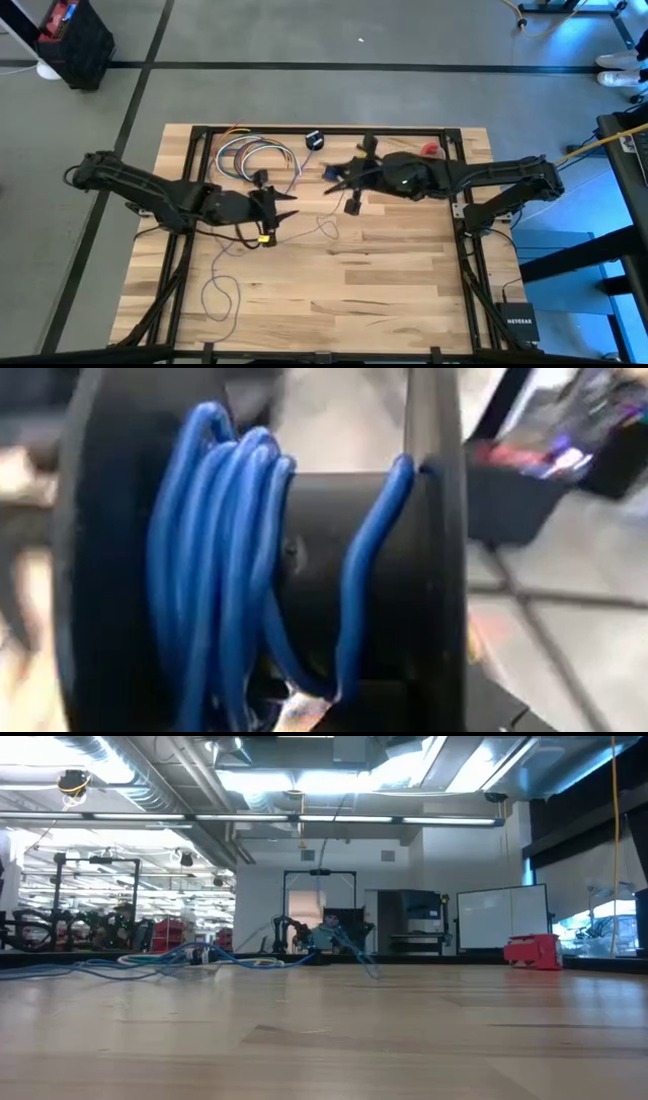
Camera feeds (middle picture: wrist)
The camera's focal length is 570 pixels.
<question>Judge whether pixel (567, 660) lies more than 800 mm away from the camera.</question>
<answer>yep</answer>
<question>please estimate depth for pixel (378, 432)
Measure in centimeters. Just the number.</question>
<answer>295</answer>
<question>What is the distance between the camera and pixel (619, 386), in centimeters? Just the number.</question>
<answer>314</answer>
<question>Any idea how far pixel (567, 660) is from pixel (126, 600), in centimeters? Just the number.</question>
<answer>210</answer>
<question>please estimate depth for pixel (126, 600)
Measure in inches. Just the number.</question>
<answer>3</answer>
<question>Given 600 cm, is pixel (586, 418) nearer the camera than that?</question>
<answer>yep</answer>
